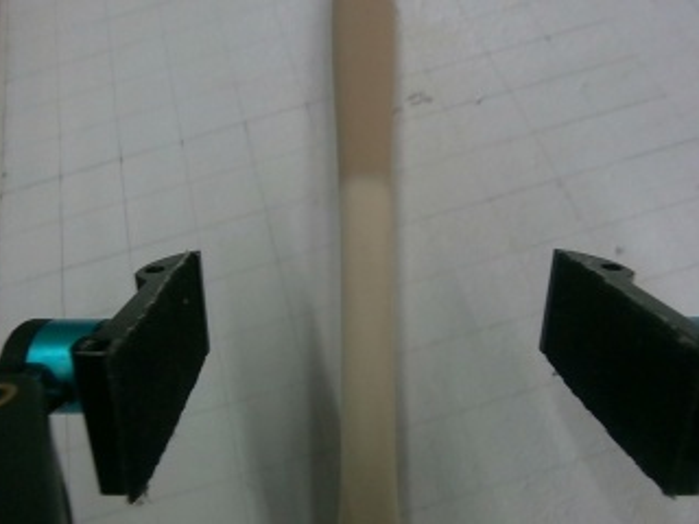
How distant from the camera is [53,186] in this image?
16.9 cm

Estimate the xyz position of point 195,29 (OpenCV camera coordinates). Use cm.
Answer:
(-6.5, -9.8, 19.7)

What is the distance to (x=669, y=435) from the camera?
6.8 cm

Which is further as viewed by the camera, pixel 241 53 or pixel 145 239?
pixel 241 53

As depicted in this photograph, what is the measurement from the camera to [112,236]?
15.9 centimetres

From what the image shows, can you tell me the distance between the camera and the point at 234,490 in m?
0.12

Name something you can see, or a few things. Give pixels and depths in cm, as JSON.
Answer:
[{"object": "handle", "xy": [365, 219], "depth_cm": 15.2}]

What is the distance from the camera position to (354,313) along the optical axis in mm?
139

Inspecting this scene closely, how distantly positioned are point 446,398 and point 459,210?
59 mm

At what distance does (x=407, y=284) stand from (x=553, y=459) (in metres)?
0.06

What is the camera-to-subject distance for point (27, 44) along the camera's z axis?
20.1 cm

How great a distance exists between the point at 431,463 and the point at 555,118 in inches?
4.74

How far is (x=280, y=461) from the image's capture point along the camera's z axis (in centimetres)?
12.7

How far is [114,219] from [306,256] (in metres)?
0.07

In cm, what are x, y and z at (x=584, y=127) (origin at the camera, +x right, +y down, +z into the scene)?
(7.9, -4.5, 16.4)

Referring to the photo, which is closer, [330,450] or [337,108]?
[330,450]

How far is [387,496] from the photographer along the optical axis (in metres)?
0.12

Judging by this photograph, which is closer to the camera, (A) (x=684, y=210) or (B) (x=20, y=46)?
(A) (x=684, y=210)
